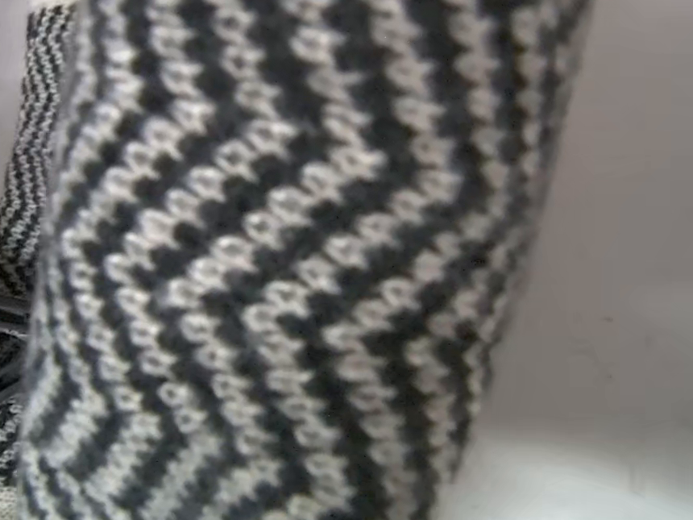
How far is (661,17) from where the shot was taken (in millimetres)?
141

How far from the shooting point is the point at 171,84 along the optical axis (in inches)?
2.44

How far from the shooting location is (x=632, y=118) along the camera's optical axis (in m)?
0.143

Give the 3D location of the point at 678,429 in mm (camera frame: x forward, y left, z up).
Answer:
(137, -77, -37)

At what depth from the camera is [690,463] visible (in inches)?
5.34

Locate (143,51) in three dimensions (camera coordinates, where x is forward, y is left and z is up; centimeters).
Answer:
(6.3, 2.5, 2.3)

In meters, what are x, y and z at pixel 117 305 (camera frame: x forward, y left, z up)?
(0.070, 0.031, -0.006)

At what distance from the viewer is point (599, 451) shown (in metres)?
0.143

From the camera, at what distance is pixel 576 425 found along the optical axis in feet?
0.476

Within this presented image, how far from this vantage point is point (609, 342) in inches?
5.62

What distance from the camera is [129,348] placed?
0.232 feet

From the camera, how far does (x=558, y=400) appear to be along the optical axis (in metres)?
0.147

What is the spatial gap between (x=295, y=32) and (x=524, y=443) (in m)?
0.125

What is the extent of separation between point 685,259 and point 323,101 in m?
0.114
